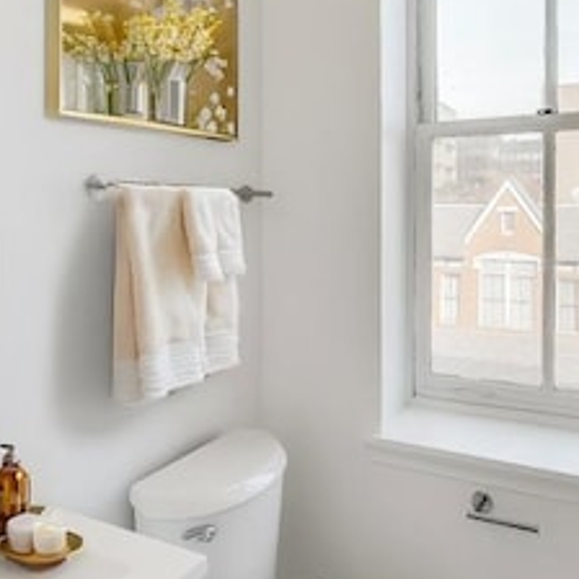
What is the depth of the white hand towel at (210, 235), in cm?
139.5
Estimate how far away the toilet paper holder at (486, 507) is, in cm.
152.0
